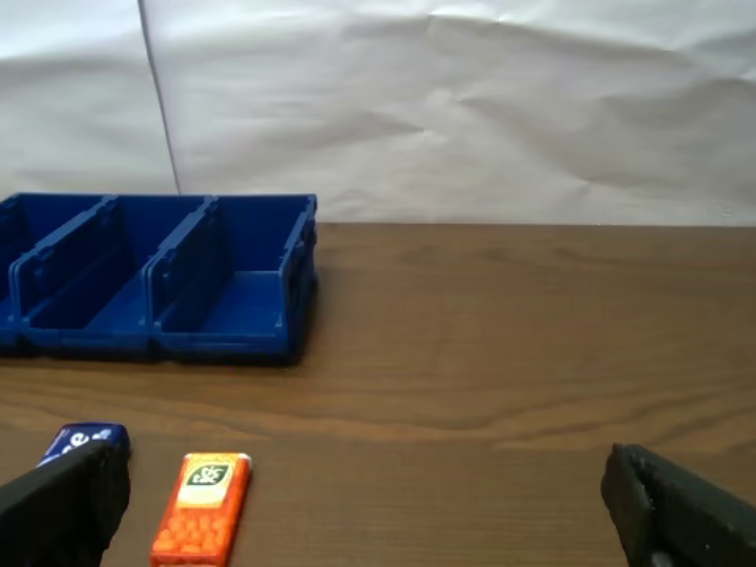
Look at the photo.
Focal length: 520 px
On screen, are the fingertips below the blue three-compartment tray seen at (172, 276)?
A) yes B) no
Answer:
A
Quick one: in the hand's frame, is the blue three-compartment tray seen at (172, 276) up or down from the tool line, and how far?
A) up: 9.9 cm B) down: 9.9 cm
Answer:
B
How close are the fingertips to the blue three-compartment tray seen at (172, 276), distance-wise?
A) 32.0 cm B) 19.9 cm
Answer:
A
